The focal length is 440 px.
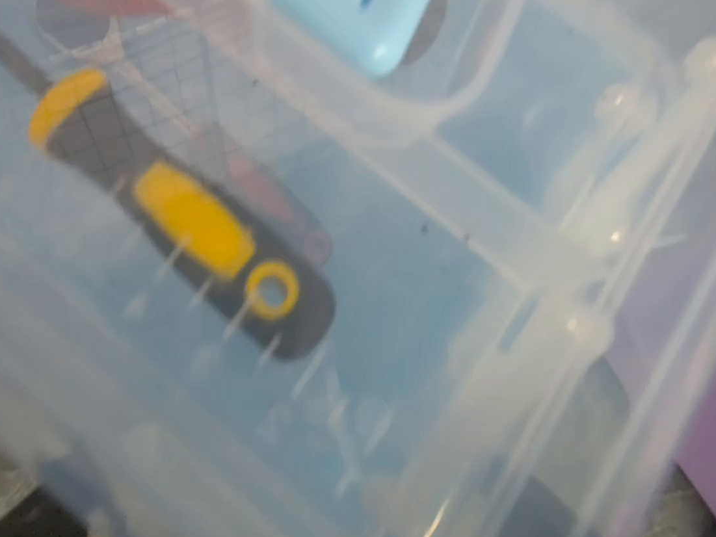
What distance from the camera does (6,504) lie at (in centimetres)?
14.5

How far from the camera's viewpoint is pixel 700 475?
21.1 centimetres

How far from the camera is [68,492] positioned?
3.16 inches

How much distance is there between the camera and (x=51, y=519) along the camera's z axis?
0.243 feet

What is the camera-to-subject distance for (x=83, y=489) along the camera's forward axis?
0.171m

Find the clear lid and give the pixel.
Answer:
(426, 278)

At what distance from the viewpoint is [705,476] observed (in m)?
0.210

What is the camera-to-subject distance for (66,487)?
8.0 cm
